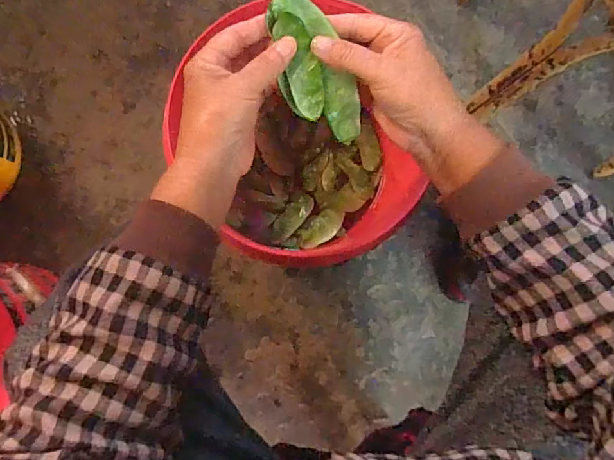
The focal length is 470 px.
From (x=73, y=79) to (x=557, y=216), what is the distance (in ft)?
2.75

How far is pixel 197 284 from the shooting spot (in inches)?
12.89

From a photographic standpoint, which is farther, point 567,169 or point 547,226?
point 567,169

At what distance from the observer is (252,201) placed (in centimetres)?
70.1

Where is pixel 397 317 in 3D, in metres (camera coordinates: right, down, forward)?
(0.155, 0.149, 0.868)

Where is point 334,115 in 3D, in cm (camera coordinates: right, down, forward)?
(2.2, -9.4, 37.4)

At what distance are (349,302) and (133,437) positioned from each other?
1.923 ft

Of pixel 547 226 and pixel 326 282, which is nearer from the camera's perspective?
pixel 547 226

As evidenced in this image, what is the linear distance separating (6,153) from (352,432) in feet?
2.46

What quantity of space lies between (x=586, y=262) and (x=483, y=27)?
2.398 feet

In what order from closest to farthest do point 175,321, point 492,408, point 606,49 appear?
1. point 175,321
2. point 492,408
3. point 606,49

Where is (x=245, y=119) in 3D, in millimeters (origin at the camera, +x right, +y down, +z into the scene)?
(-46, -83, 340)

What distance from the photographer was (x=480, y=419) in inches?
17.99

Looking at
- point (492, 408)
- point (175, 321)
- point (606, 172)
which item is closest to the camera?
point (175, 321)

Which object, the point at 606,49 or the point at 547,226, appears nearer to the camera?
the point at 547,226

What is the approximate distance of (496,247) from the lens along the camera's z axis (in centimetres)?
33.9

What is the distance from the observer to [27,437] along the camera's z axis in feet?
0.90

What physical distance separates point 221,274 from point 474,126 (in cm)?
57.6

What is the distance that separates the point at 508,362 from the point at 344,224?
32.3 centimetres

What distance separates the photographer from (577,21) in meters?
0.50

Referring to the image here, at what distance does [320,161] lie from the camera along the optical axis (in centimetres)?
71.1

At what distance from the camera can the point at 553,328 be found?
13.24 inches

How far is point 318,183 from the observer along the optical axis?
2.334 feet
